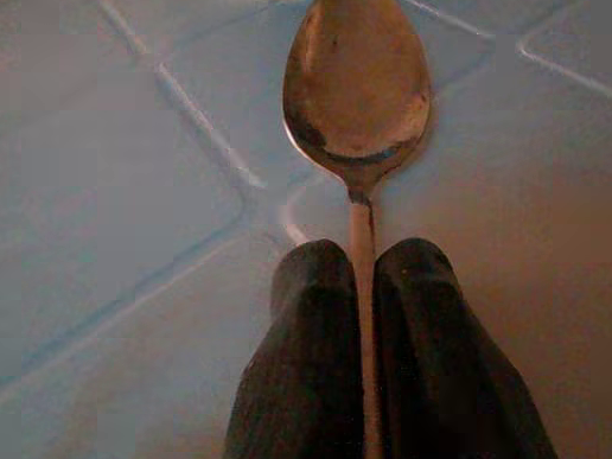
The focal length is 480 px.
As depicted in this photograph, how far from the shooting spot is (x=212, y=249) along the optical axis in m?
0.121

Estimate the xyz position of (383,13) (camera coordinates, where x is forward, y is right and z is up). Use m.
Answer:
(0.133, 0.022, 0.060)

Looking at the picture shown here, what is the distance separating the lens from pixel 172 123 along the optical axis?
15.7 centimetres

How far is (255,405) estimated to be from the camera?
6.2 centimetres

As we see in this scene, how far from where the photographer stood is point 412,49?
0.450 feet

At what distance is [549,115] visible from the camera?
0.427ft

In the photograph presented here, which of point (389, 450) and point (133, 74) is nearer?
point (389, 450)

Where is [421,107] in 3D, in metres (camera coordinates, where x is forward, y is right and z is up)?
(0.132, 0.032, 0.034)

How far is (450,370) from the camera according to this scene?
6.2 cm

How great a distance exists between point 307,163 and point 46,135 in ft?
0.314

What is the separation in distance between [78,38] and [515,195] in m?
0.202

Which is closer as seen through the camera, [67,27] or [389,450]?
[389,450]

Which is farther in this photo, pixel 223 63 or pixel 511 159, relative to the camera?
pixel 223 63

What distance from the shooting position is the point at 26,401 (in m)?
0.105

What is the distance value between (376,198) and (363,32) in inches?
1.81

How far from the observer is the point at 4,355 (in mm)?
113

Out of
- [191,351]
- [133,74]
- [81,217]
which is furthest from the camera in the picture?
[133,74]

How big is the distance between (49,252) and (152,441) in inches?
2.54

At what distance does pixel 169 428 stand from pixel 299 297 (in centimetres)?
4.3

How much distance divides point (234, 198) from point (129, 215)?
30mm

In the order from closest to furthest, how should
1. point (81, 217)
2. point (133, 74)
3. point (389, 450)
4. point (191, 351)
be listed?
point (389, 450) < point (191, 351) < point (81, 217) < point (133, 74)

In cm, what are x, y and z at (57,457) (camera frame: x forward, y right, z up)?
(9.6, -4.9, -4.5)

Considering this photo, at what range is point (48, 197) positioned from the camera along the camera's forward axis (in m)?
0.146
